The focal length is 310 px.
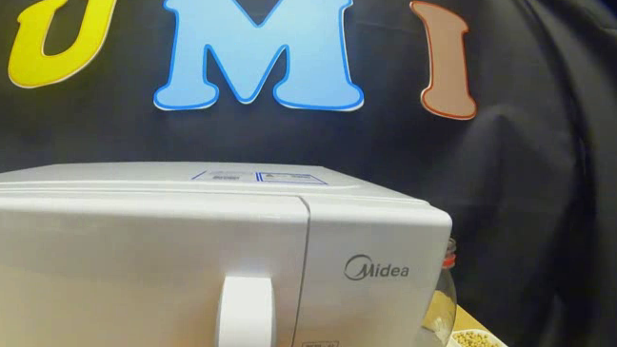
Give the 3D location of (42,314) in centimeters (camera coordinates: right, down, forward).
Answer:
(-13.0, 7.5, 9.6)

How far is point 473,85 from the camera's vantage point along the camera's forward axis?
1.797 ft

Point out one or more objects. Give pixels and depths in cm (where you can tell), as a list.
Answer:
- microwave [102,296]: 10.3 cm
- bottle [434,324]: 17.8 cm
- door handle [244,333]: 9.4 cm
- black cloth wall [529,163]

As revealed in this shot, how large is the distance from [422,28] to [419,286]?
59.1 cm

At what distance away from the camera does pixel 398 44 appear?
1.710 feet

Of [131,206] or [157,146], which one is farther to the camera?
[157,146]

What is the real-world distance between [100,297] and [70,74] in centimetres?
57.8

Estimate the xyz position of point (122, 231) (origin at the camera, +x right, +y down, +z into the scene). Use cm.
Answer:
(-7.2, 2.4, 10.3)

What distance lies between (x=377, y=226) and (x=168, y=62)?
1.663 feet

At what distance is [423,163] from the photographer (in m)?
0.54

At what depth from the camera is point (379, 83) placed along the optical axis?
0.52m

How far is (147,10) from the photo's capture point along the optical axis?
0.47 m

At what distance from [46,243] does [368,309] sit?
15.0cm

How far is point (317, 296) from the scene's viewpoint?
4.79 inches

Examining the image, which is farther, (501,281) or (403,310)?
(501,281)

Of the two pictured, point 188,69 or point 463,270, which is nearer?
point 188,69

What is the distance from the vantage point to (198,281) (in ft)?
0.36

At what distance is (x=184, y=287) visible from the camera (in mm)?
110
